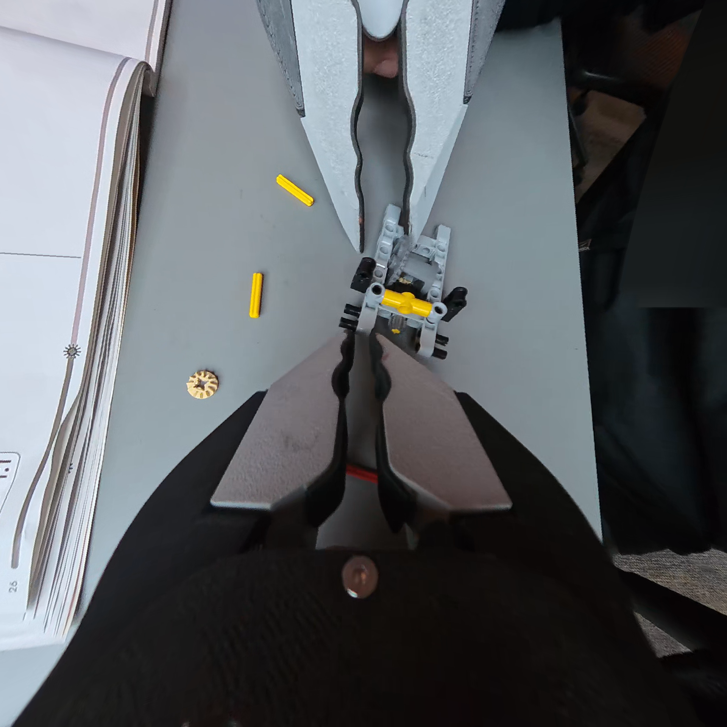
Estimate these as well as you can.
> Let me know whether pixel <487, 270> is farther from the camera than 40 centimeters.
no
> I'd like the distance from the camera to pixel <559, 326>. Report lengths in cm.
Close to 19.3 centimeters.
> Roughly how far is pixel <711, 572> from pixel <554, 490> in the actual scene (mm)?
Best guess: 1514 millimeters.
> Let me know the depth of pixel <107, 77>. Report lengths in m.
Depth: 0.145 meters.
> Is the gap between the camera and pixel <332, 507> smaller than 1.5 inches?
no
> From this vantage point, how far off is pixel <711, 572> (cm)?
It's about 95.8 centimeters away.
